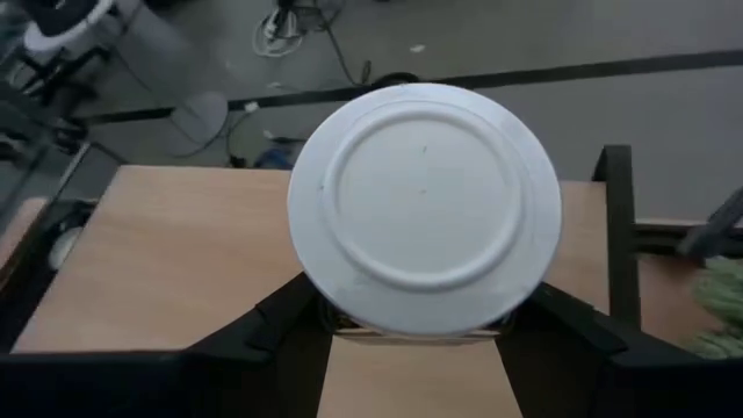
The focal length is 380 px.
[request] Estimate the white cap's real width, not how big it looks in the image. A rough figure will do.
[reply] 2 in
